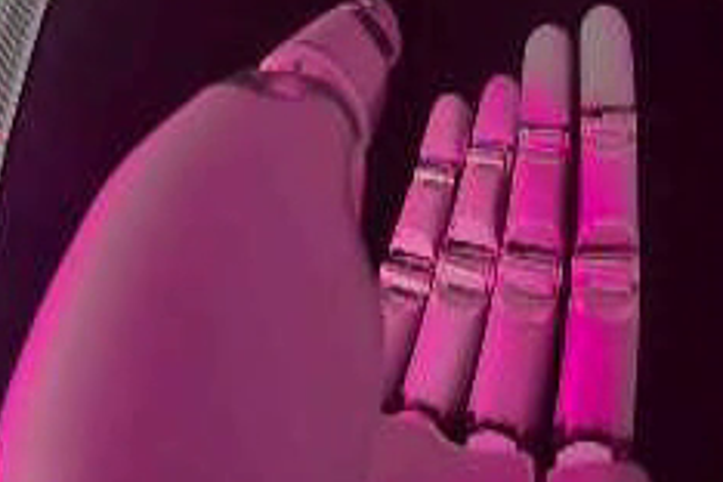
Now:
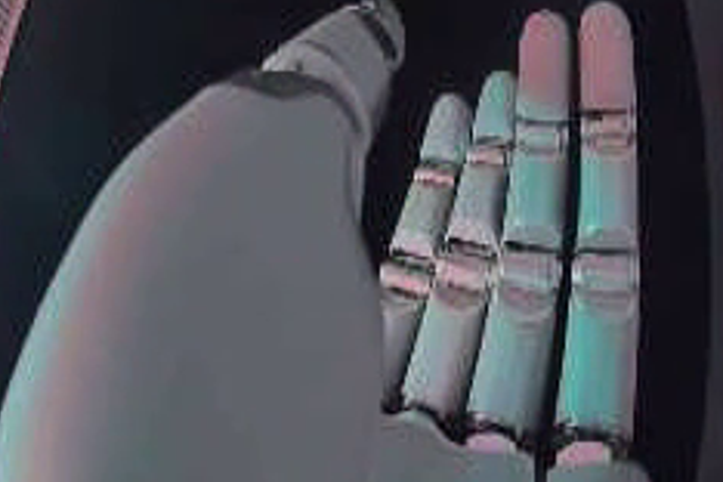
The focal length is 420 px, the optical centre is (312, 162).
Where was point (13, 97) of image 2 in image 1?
[37, 94]
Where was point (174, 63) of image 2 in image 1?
[200, 57]
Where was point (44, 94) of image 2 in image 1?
[68, 90]
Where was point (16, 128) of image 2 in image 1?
[40, 124]
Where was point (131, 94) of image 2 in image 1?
[156, 89]
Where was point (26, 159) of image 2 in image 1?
[50, 155]
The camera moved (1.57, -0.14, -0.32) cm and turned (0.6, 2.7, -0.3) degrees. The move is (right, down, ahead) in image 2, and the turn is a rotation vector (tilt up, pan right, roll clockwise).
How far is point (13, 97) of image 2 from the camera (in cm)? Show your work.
In image 1: (37, 94)
Lens distortion: too large to triangulate
Depth ≈ 108.8 cm
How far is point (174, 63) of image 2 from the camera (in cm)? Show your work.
In image 1: (200, 57)
Lens distortion: too large to triangulate
Depth ≈ 86.5 cm
